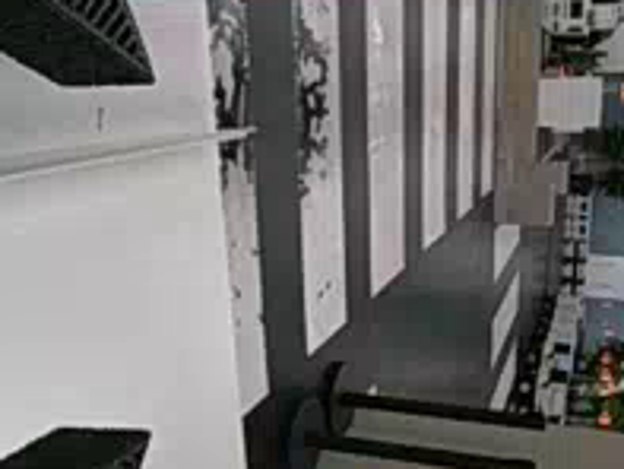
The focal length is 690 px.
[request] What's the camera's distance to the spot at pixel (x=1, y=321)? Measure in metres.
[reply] 0.41 m from the camera.
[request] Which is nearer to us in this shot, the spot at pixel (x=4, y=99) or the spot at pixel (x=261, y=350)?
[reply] Should be the spot at pixel (x=4, y=99).
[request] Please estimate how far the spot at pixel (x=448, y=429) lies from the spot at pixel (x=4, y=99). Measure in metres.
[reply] Around 2.91 m, point to point.
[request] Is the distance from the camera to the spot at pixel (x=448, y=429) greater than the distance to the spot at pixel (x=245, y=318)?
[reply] Yes
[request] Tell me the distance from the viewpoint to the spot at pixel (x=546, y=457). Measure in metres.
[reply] Maybe 2.71 m.
